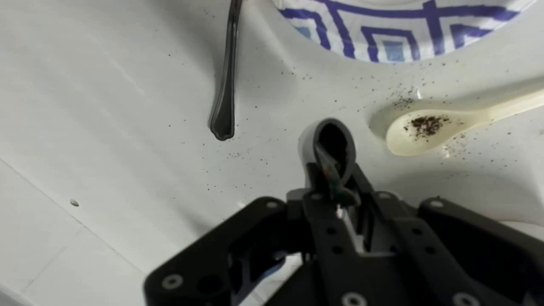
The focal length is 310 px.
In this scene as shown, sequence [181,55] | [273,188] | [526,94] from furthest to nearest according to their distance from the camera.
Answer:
[273,188] > [181,55] > [526,94]

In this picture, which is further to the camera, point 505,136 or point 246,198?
point 246,198

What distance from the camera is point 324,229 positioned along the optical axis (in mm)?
98

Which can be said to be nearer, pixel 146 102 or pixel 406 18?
pixel 406 18

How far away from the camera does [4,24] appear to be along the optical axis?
0.261 m

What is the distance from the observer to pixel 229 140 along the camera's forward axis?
0.277 m

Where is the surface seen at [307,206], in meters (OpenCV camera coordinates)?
(0.013, 0.020, 0.120)

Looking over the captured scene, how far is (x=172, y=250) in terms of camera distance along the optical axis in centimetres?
41.6

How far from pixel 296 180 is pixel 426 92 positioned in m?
0.130

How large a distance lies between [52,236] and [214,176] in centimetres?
25.6

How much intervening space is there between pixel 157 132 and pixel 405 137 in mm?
216

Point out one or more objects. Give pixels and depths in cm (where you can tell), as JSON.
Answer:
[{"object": "pale spoon", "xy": [420, 135], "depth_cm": 22.6}, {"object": "small white cup", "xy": [306, 147]}, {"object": "metal utensil handle", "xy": [225, 93], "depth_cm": 24.6}, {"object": "purple-patterned white bowl", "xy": [390, 34], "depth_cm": 16.4}]

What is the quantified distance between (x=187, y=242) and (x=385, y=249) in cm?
33.4

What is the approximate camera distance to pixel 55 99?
0.981 ft

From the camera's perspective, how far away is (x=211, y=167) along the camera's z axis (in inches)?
11.91

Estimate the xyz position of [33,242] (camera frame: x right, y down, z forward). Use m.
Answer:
(-0.294, 0.108, 0.382)

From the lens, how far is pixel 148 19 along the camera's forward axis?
0.743 feet

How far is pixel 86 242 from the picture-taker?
1.404 ft
